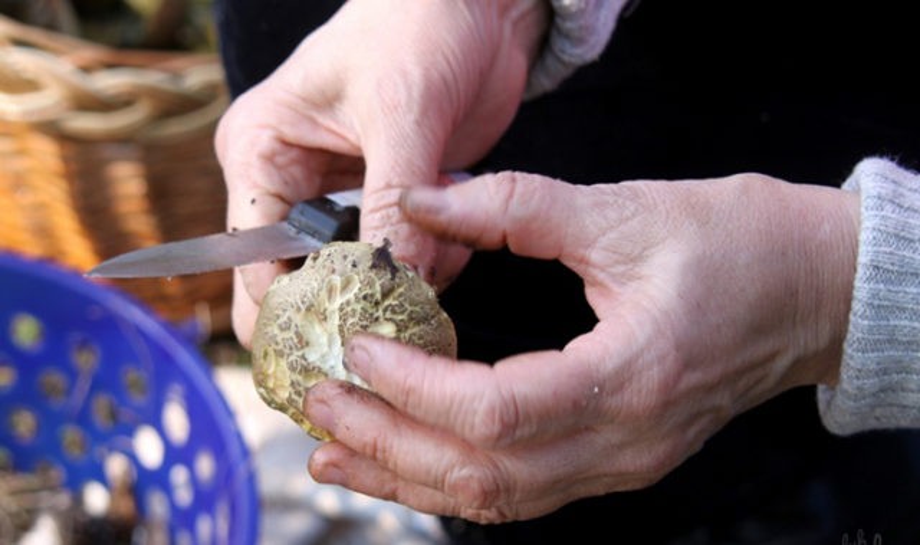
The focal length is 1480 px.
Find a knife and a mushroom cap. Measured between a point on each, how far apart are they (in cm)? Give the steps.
Knife: pixel (245, 242), depth ≈ 50.5 cm
Mushroom cap: pixel (337, 317), depth ≈ 47.2 cm
Gap in the image plane ≈ 4.2 cm
Depth gap = 50.5 − 47.2 = 3.3 cm
Straight-line distance = √(gap in the image plane² + depth gap²) = √(4.2² + 3.3²) = 5.3 cm
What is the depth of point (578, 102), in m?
0.63
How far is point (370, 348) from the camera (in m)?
0.43
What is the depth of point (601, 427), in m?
0.46
